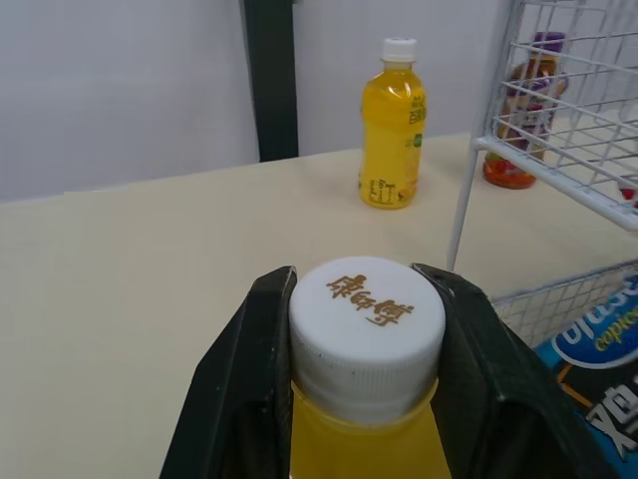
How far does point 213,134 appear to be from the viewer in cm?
62.8

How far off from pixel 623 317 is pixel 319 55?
57.4 centimetres

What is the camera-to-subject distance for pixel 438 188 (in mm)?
447

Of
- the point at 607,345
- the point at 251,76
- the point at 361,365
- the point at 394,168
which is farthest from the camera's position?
the point at 251,76

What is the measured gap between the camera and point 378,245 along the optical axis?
35.7 centimetres

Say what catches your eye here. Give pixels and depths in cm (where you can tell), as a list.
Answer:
- white cap (368,314): 7.4 cm
- dark bottle (518,140)

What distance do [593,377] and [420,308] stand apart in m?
0.14

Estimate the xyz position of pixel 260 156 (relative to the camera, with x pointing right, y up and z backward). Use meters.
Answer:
(-0.100, 0.139, -0.649)

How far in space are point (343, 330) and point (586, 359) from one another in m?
0.15

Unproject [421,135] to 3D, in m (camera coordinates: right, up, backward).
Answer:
(0.096, 0.101, -0.375)

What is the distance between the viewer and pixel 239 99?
61.4 centimetres

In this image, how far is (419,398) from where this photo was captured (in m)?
0.07

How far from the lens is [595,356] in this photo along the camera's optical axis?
0.17 meters

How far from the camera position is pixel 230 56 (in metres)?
0.58

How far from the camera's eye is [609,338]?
16.4 cm

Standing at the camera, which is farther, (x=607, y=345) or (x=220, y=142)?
(x=220, y=142)

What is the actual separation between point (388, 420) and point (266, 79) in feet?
1.93

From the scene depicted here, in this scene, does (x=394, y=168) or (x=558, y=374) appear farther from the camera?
(x=394, y=168)
